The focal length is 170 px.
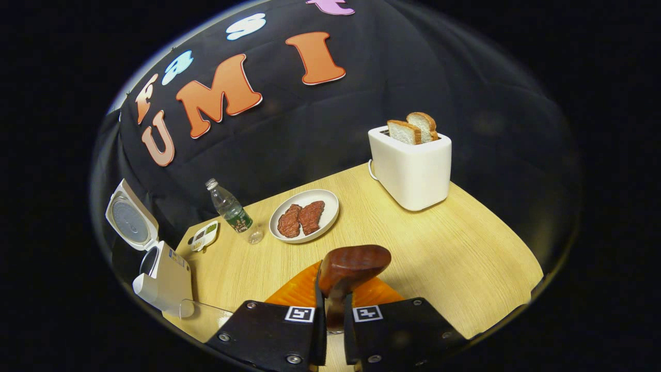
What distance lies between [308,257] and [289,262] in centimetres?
4.4

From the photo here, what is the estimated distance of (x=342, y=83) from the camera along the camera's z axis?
1.547ft

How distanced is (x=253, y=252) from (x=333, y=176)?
38.5 cm

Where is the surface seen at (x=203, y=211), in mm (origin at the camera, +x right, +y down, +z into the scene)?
(-657, 128, 655)

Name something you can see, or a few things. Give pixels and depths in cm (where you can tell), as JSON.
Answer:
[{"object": "wooden spoon", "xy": [350, 269], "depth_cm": 6.6}, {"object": "orange mat", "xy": [295, 294], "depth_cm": 8.3}, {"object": "plate", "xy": [304, 215], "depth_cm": 41.5}, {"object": "toaster", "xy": [411, 168], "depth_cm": 25.3}, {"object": "tabletop", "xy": [413, 243], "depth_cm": 25.5}, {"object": "water bottle", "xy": [230, 208]}]

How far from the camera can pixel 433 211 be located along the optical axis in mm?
297

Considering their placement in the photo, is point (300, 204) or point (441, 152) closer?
point (441, 152)

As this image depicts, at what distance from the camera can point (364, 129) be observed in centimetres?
57.7

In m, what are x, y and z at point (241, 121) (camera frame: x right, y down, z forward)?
(-0.328, -0.280, 0.492)

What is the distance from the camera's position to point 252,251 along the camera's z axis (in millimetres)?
367

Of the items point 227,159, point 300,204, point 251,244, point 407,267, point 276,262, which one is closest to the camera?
point 407,267

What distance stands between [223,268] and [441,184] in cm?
56.8

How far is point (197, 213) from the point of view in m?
0.650

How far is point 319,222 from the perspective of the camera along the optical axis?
15.42 inches

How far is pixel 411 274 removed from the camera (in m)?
0.205

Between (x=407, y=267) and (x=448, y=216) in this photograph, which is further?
(x=448, y=216)

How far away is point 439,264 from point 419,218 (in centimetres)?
12.2

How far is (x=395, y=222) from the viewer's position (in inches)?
12.42
